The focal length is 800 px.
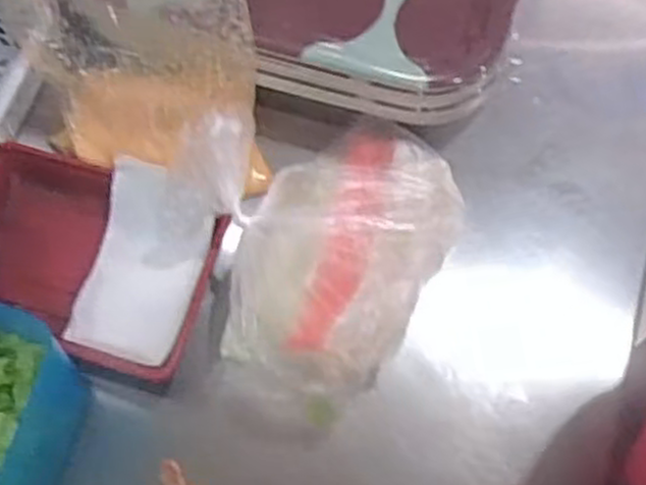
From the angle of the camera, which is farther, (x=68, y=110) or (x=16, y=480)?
(x=68, y=110)

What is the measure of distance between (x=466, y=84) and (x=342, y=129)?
112 mm

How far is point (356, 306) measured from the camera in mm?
439

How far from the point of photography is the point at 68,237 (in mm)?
547

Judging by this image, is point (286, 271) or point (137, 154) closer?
point (286, 271)

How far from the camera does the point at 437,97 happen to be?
0.505m

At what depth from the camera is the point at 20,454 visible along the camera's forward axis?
17.33 inches

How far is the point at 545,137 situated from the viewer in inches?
22.23

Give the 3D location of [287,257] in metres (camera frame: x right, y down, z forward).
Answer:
(-0.020, 0.009, 0.464)

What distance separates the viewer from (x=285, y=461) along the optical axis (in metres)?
0.492

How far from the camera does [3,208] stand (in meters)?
0.540

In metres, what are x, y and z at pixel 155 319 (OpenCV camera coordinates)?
(-0.107, 0.049, 0.508)

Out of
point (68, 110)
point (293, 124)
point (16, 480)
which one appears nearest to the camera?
point (16, 480)

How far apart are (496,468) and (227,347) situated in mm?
180

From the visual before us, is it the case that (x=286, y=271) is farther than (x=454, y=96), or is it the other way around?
(x=454, y=96)

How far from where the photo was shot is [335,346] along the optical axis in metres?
0.430

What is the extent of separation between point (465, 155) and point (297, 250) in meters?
0.160

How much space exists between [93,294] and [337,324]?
0.557 ft

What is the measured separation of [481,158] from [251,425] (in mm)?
239

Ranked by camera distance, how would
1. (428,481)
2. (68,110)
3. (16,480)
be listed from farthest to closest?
(68,110)
(428,481)
(16,480)

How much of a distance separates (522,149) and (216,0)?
0.234 meters

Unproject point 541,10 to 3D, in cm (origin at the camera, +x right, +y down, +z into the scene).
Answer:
(28.8, -30.6, 106.8)

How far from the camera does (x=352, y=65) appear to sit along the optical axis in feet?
1.665
